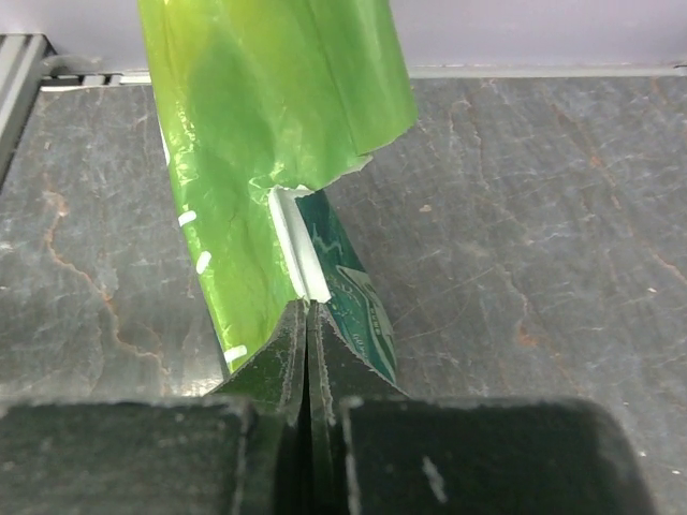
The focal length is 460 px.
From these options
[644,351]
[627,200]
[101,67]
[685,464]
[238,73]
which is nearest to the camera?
[238,73]

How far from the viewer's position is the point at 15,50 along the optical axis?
1.544 feet

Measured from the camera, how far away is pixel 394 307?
1.156ft

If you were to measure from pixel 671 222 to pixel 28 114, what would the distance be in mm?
597

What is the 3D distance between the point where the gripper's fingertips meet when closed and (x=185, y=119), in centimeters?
7.8

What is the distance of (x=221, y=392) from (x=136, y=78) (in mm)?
488

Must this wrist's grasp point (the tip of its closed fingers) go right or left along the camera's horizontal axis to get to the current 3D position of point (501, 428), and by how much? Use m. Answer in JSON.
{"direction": "right", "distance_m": 0.023}

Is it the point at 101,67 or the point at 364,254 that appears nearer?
the point at 364,254

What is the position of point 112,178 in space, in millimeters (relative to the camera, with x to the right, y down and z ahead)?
(-207, -71, 401)

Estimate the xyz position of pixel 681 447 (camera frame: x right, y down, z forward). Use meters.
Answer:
(0.219, 0.124, 0.313)

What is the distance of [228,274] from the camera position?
0.482 feet

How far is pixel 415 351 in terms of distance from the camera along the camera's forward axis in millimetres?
337

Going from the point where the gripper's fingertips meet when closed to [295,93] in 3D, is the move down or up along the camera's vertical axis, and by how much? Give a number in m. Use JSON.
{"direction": "up", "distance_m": 0.073}

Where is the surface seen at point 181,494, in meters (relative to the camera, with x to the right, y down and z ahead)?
(-0.011, 0.016, 0.029)

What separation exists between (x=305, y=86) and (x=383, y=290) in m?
0.224

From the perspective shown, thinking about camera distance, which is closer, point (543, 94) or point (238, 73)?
point (238, 73)

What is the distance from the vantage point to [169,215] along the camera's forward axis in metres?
0.385

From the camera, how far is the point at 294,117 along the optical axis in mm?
155

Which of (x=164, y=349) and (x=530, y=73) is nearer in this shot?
(x=164, y=349)

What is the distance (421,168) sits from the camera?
0.410 m

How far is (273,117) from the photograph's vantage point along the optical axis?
0.157 m

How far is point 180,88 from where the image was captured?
0.515 feet

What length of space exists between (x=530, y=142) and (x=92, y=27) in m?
0.464

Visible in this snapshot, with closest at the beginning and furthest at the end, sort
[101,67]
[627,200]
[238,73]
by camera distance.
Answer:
[238,73] → [627,200] → [101,67]

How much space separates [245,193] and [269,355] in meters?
0.074

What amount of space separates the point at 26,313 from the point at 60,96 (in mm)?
234

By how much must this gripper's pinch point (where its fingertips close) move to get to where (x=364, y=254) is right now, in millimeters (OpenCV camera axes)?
(28, -20, 222)
